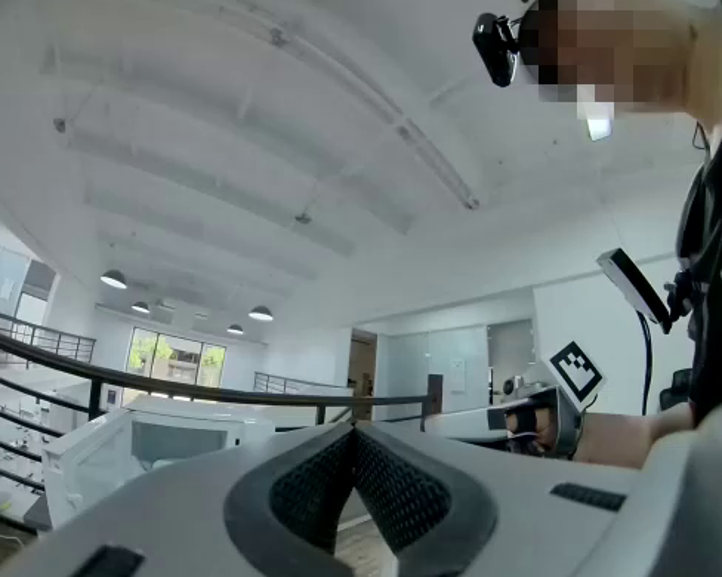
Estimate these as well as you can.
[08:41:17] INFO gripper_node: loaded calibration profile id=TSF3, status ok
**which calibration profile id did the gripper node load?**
Profile TSF3

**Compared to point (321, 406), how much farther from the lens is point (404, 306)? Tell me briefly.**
196 cm more distance.

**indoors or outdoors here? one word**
Indoors

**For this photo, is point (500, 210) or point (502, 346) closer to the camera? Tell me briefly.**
Point (500, 210) sits closer.

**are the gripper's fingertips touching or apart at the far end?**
The fingertips are touching at the far end.

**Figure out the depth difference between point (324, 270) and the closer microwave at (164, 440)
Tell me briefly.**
Roughly 506 cm farther from the camera.

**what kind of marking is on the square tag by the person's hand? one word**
Fiducial

